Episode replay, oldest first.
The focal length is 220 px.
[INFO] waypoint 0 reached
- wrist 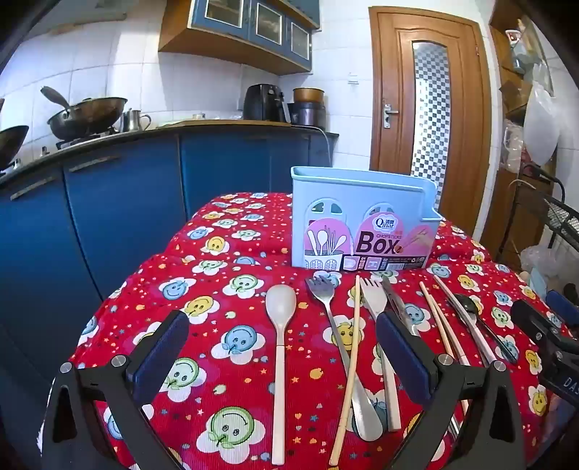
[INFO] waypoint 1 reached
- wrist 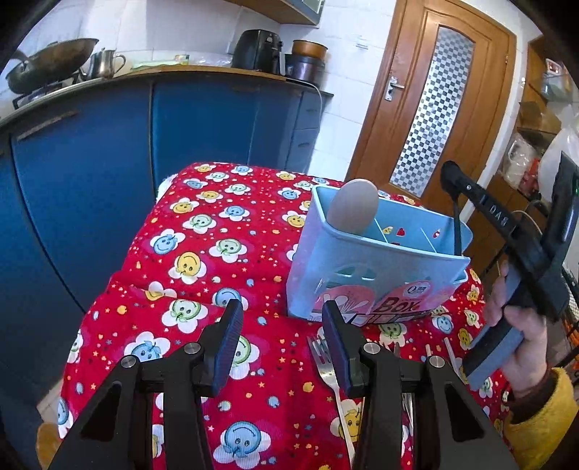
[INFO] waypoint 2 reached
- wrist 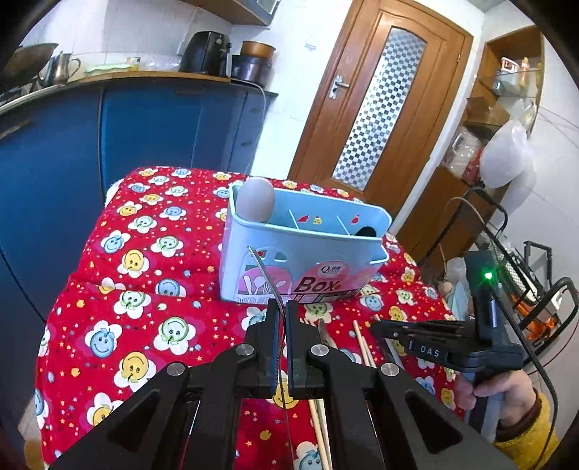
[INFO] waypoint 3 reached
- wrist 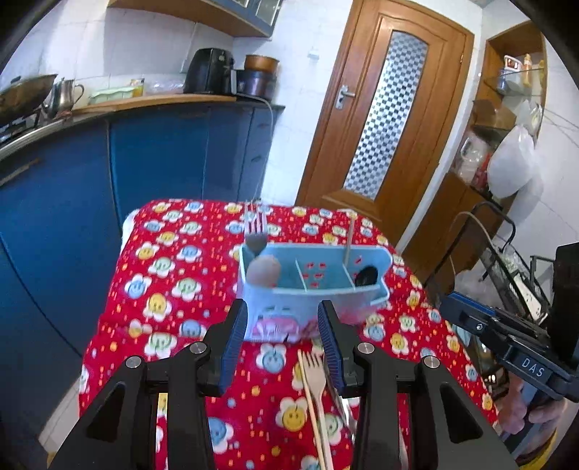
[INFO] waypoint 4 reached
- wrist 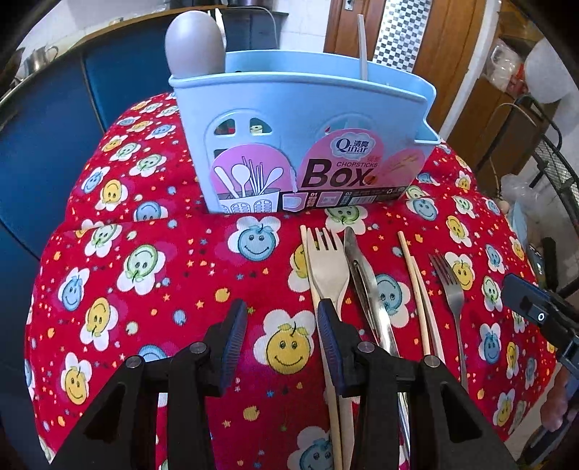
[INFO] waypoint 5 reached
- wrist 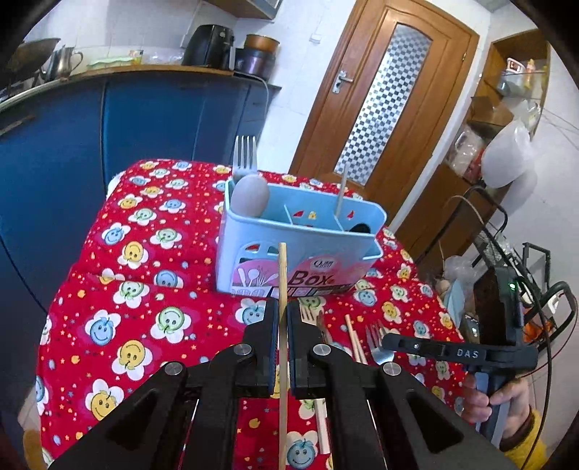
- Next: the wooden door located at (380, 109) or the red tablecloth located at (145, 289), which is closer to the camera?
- The red tablecloth.
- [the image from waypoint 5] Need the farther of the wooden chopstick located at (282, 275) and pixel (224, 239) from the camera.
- Pixel (224, 239).
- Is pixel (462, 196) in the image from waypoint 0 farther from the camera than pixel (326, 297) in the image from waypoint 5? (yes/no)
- Yes.
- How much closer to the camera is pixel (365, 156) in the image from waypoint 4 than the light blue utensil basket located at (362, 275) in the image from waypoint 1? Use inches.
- 0.8 inches.
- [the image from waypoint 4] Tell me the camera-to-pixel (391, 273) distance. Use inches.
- Roughly 5.8 inches.
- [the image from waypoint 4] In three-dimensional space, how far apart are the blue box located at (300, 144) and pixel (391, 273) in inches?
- Roughly 4.2 inches.
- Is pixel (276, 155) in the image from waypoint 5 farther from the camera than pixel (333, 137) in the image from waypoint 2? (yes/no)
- Yes.
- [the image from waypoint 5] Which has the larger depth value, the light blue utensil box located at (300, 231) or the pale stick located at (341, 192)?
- The pale stick.
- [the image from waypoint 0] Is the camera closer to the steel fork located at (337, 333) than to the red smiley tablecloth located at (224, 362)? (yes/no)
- No.
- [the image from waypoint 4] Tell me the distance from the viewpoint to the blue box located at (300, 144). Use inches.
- Roughly 4.6 inches.
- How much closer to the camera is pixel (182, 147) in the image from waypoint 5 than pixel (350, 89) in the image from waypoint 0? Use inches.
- 19.1 inches.
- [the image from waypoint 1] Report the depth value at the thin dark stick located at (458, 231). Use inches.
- Roughly 7.3 inches.
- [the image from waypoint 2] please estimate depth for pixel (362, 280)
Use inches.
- Roughly 10.3 inches.
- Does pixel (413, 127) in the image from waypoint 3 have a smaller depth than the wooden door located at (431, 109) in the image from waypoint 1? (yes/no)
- No.
